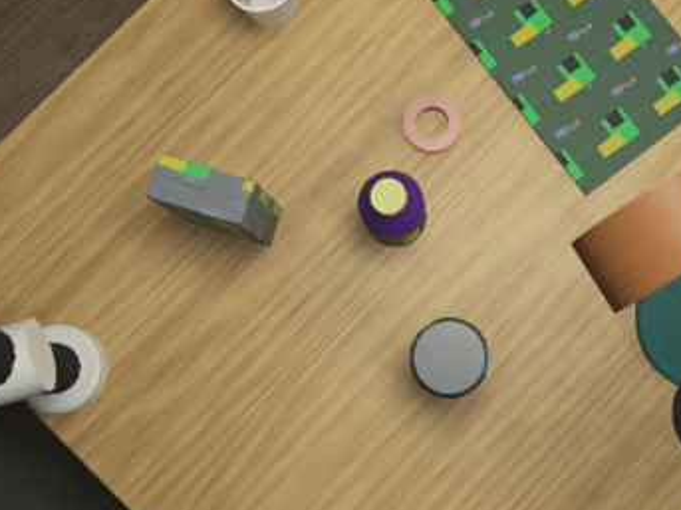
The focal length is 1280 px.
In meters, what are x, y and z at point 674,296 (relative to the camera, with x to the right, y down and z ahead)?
(0.311, 0.040, 1.176)

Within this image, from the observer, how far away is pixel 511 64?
3.994 ft

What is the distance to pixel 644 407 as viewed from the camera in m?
1.18

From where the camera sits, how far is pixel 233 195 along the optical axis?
3.500ft

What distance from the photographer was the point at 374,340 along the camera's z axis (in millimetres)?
1212

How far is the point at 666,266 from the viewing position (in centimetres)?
68.0

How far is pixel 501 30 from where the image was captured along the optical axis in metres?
1.22

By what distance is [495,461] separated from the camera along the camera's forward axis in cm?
119.0

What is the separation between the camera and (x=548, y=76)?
47.75 inches

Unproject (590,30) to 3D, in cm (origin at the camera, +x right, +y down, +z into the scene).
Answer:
(24.2, -21.7, 121.4)

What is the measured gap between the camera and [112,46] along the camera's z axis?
4.150 feet

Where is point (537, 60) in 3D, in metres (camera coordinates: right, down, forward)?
(0.189, -0.187, 1.216)
